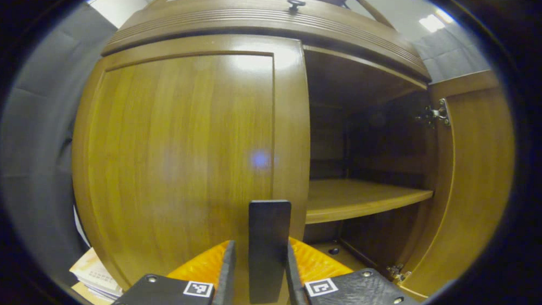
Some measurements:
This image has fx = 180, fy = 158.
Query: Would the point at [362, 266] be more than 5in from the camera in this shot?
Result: yes
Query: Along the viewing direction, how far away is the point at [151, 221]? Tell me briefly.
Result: 5.1in from the camera.
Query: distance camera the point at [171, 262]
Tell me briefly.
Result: 5.0in or so.
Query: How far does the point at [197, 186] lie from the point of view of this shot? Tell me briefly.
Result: Somewhere near 5.5in.
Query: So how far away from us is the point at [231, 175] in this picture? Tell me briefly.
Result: Its depth is about 5.7in.
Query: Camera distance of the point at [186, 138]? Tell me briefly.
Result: Looks like 5.5in.
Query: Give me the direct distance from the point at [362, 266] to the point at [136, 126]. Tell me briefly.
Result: Estimated: 23.2in.
